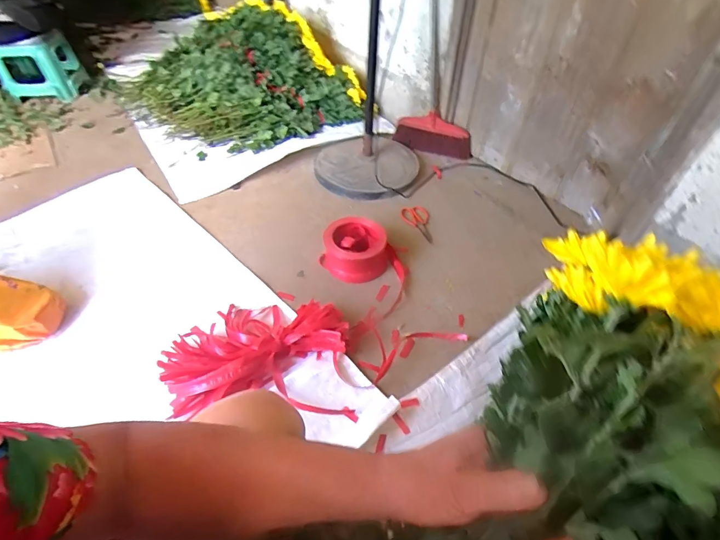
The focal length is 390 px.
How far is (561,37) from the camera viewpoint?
123.1cm

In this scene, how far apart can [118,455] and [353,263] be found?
87.3 cm

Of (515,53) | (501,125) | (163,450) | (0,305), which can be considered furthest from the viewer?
(501,125)

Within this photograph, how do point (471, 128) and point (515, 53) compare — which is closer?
point (515, 53)

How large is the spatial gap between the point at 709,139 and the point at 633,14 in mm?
428

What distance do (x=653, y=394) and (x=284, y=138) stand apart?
169.2cm

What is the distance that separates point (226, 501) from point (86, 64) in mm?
2558

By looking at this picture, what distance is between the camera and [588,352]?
24.6 centimetres

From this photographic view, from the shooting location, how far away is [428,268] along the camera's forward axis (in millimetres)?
1244

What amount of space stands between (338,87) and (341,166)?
46.6cm

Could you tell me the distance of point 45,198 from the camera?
54.03 inches

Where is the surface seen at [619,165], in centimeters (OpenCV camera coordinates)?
(87.3, -34.7, 130.3)

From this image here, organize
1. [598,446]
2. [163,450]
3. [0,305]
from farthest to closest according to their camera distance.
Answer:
[0,305] > [163,450] > [598,446]

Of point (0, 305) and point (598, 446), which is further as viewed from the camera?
point (0, 305)

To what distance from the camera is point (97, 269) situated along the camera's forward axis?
1.329m

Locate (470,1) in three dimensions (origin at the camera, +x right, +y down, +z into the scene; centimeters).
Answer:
(40.9, -98.6, 147.4)

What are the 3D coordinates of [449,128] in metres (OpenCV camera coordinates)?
(0.388, -0.609, 1.706)

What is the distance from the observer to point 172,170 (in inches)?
65.06

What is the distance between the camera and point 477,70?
5.299 ft

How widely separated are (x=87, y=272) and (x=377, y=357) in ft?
3.355

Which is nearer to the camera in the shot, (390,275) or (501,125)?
(390,275)

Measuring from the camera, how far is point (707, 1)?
0.945 m

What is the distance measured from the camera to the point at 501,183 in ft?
5.016
